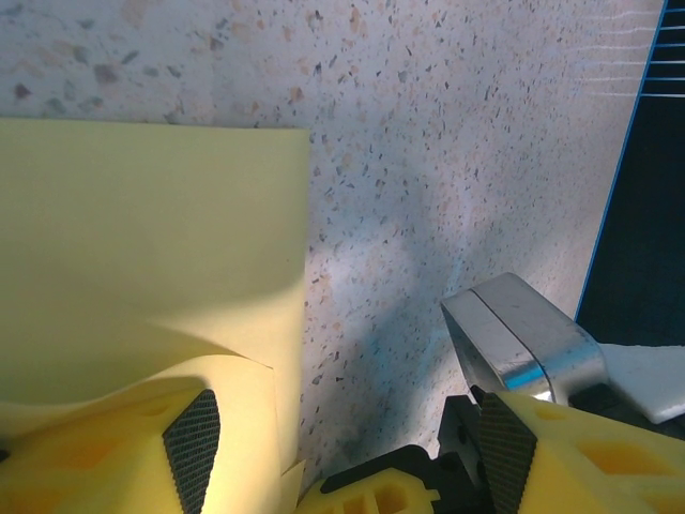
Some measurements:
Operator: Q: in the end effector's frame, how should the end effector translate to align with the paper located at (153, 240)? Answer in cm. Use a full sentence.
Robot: The lateral and vertical move bringing the gripper in line with the paper located at (153, 240) is 3.6 cm to the left and 4.1 cm up.
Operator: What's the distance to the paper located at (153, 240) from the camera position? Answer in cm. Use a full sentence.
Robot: Relative to the camera, the paper located at (153, 240) sits at a depth of 7.7 cm.
